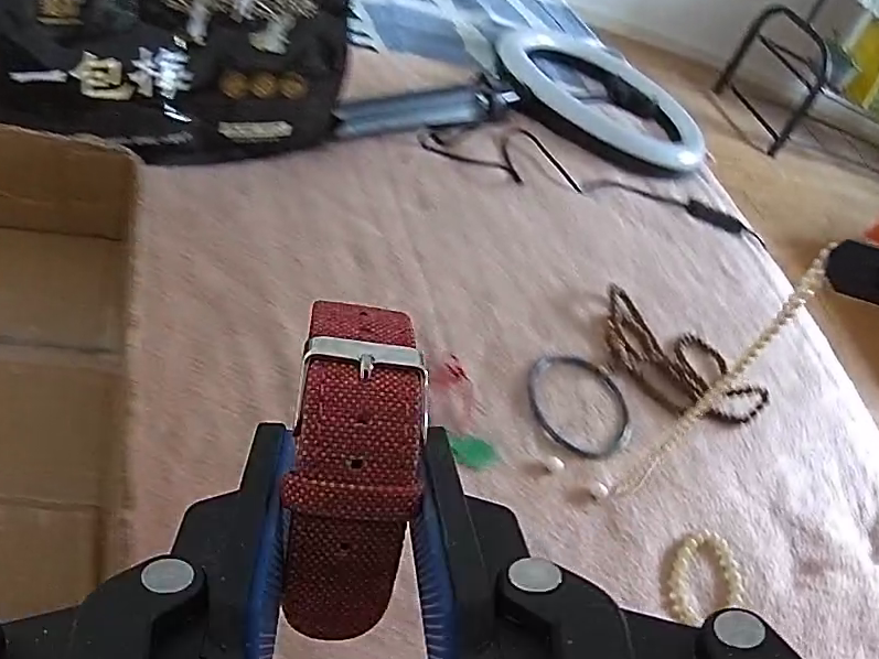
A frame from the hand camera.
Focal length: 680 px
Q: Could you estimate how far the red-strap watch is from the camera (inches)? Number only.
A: 3.8
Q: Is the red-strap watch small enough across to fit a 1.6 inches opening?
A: yes
